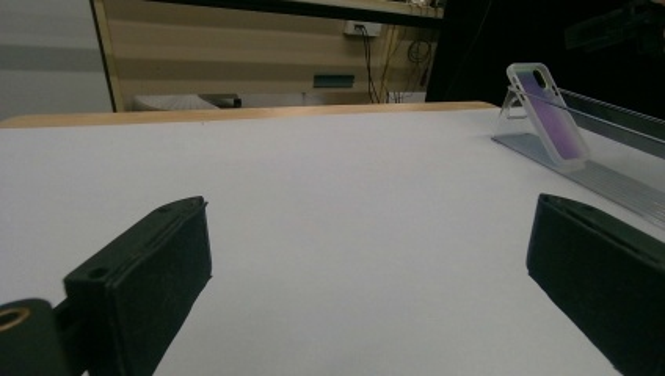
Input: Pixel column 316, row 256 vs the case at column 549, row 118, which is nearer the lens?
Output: Pixel column 316, row 256.
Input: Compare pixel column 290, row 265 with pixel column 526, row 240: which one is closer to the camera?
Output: Pixel column 290, row 265.
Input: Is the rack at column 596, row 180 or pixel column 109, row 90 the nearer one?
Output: The rack at column 596, row 180.
